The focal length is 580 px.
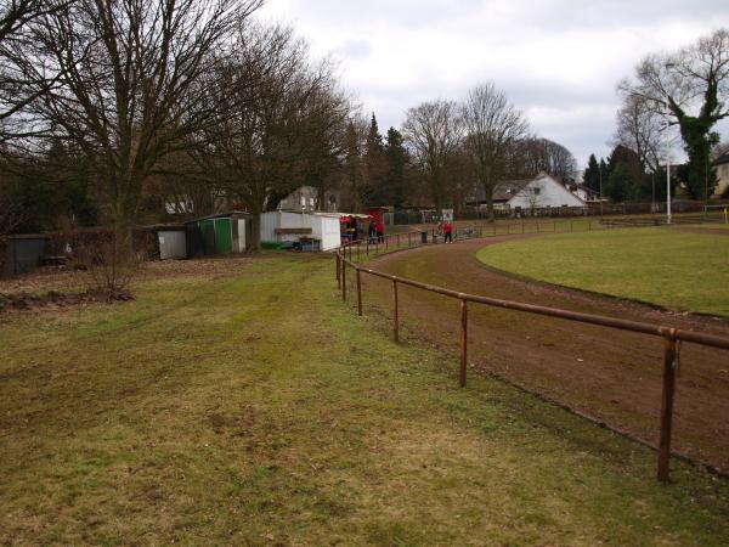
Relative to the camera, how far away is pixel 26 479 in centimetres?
407

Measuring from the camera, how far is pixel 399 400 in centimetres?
569

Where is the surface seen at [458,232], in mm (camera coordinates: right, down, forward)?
(8749, -3782, 53938)

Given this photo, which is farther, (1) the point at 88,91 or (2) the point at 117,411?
(1) the point at 88,91

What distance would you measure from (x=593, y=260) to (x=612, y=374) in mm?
17221

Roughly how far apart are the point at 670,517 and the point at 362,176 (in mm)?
61120

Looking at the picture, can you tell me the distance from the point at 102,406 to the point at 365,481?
317 centimetres

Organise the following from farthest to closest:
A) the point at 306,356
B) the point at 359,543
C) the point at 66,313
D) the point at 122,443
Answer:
the point at 66,313
the point at 306,356
the point at 122,443
the point at 359,543

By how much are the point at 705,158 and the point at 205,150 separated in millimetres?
66798

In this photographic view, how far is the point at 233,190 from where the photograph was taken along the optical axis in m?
29.3

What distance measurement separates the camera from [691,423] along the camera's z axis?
17.4 feet

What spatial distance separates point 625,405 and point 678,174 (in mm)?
83474

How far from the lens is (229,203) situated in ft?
176

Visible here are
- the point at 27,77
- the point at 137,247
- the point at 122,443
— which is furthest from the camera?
the point at 137,247

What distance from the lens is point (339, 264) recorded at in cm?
1642

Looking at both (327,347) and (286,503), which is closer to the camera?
(286,503)

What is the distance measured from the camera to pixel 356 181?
67250 millimetres

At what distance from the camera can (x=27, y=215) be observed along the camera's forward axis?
102 ft

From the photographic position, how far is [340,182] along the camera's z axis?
211ft

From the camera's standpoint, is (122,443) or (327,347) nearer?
(122,443)

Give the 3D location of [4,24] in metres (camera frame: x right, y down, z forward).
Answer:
(-7.09, -4.89, 11.42)

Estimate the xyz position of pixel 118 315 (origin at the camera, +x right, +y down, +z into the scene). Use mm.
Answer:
(-5043, 859, 11898)

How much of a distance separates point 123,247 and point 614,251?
69.1 feet
